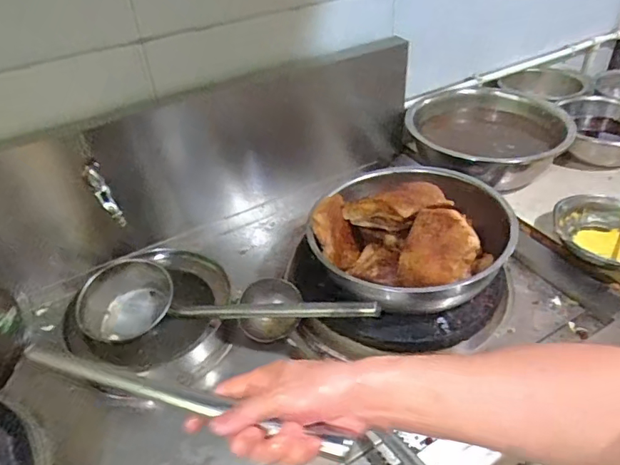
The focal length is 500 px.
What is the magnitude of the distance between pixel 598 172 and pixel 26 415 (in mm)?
1470

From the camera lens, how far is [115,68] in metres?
1.051

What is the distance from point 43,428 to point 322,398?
2.161 feet

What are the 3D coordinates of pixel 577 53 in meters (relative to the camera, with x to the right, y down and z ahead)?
(1.155, -0.774, 2.129)

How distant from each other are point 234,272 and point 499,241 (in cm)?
59.3

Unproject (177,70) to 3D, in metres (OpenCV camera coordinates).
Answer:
(-0.291, -0.355, 1.102)

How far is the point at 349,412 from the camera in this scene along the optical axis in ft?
1.338

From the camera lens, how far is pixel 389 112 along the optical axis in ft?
4.499

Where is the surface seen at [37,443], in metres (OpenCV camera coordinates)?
(-0.439, 0.340, 0.811)

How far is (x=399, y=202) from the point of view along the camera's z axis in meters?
0.911

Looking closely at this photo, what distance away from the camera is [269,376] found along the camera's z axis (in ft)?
1.421

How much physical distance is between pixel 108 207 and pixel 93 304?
0.875ft

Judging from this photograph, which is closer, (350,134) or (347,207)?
(347,207)

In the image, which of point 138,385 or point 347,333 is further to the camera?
point 347,333

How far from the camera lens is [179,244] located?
1123 millimetres

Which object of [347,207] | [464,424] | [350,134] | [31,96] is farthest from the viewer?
[350,134]

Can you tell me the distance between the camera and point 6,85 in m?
1.052

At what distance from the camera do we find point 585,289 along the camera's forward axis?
997 millimetres

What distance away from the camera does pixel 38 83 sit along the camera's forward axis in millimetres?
1065

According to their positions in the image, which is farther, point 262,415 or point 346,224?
point 346,224

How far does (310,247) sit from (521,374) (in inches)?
20.41

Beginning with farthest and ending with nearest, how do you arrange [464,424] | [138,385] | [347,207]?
[347,207], [138,385], [464,424]

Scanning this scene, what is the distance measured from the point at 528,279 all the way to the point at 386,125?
593 millimetres
